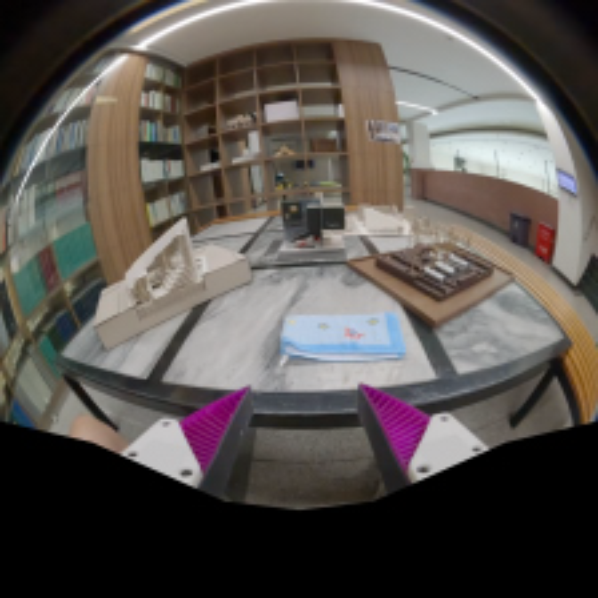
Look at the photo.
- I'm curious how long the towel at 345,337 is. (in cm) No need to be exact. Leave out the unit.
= 25
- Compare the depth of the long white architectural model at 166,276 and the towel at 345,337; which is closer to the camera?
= towel
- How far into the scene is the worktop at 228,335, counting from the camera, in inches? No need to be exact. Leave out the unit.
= 21
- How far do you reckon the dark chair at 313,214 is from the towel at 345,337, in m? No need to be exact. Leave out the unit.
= 0.61
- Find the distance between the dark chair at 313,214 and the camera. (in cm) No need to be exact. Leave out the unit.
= 91
